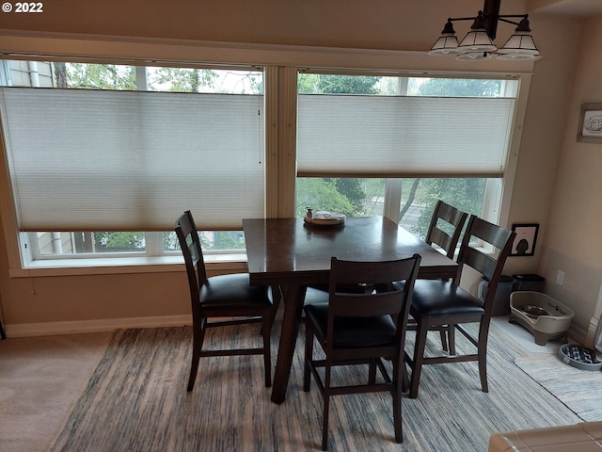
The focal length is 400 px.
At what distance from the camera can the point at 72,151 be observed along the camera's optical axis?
270 cm

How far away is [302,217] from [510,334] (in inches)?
71.2

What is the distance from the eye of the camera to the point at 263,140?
2.88 metres

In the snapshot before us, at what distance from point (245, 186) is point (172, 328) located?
3.94 feet

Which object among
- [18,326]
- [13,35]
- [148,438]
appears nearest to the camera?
[148,438]

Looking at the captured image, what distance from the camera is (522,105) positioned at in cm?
308

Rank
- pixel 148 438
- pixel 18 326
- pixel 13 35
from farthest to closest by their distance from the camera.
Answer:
pixel 18 326
pixel 13 35
pixel 148 438

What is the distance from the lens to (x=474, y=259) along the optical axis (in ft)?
8.23

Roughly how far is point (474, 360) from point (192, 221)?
186 cm

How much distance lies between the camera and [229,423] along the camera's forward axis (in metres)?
2.12

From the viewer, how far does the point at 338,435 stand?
81.0 inches

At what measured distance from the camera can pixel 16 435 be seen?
2012mm

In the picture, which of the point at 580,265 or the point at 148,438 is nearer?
the point at 148,438

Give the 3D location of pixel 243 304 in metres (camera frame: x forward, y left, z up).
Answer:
(2.28, 0.33, -0.44)

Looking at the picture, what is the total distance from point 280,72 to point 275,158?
1.93 feet

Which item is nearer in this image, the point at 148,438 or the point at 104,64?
the point at 148,438

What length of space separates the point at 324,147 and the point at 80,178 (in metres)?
1.71

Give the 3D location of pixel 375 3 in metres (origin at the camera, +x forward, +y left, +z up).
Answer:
(2.76, -0.51, 1.52)

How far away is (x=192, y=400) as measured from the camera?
2279 mm

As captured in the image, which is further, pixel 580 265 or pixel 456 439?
pixel 580 265

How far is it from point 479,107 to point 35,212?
3276 millimetres

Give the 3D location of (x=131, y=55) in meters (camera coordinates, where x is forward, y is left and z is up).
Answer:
(2.58, 1.08, 1.09)

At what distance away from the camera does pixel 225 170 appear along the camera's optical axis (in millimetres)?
2902
